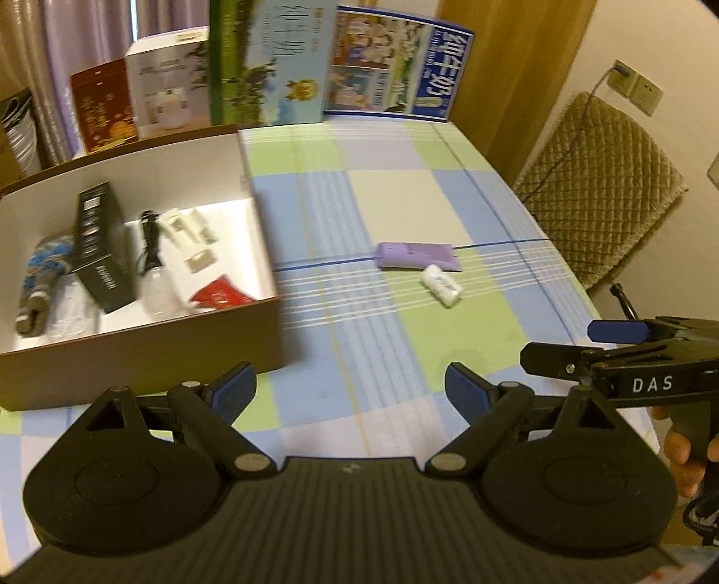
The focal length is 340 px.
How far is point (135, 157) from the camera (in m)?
0.307
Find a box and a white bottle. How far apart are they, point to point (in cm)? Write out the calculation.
Box: at (168, 64), depth ≈ 38.0 cm
White bottle: at (438, 280), depth ≈ 36.7 cm
Difference in the image plane ≈ 51.2 cm
Depth difference = 38.0 − 36.7 = 1.3 cm
Straight-line distance = √(difference in the image plane² + depth difference²) = √(51.2² + 1.3²) = 51.2 cm
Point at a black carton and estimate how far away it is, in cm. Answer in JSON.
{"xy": [101, 258], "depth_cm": 24.8}
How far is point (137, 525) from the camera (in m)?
0.036
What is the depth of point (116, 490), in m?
0.042
